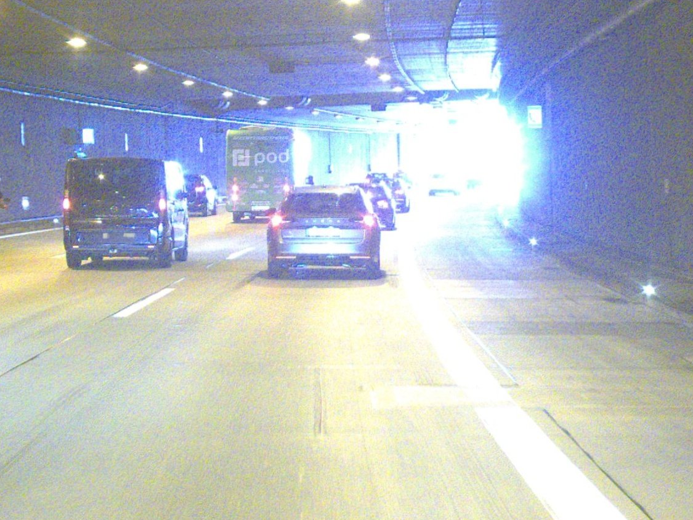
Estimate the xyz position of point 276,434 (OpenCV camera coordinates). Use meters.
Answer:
(-0.42, 1.05, 12.82)

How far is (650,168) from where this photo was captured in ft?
117

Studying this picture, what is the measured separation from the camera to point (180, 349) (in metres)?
19.2

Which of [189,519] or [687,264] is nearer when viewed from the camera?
[189,519]

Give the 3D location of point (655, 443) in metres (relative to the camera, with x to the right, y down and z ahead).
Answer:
(1.83, 1.08, 12.58)

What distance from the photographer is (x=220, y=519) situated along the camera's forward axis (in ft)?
31.5

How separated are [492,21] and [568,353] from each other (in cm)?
3207

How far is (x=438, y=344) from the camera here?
786 inches

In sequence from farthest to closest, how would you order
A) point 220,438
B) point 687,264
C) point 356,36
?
1. point 356,36
2. point 687,264
3. point 220,438

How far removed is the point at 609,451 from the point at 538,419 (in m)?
1.80

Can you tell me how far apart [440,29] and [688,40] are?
2240cm

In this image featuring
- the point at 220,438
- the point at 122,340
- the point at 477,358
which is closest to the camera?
the point at 220,438

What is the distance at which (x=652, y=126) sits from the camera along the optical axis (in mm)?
35153

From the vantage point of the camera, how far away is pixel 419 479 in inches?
431

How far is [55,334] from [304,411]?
24.0ft

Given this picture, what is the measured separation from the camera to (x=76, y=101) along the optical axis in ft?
240

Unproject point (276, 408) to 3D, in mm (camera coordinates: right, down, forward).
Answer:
(-475, 997, 14328)

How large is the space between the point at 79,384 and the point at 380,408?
2.69 m

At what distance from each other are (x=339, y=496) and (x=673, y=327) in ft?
41.9

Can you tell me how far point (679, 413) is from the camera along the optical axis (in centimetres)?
1427

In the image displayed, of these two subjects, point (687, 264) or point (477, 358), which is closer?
point (477, 358)

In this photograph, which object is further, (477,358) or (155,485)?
(477,358)

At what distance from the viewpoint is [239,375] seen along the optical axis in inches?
659
